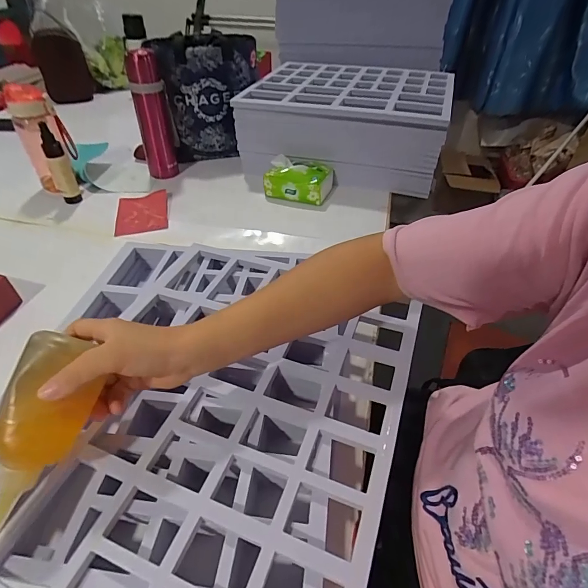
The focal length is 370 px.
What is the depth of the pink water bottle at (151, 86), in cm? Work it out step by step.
Edges: (131, 14), (167, 179)
Physical size ≈ 34.8 cm
Size in the image = √((167 - 131)² + (179 - 14)²) = 169 px
Depth = focal length × physical size / size in the image = 370 × 34.8 / 169 = 76.2 cm
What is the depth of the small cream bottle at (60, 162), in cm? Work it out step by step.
Edges: (43, 121), (73, 204)
Physical size ≈ 17.2 cm
Size in the image = √((73 - 43)² + (204 - 121)²) = 88 px
Depth = focal length × physical size / size in the image = 370 × 17.2 / 88 = 72.3 cm
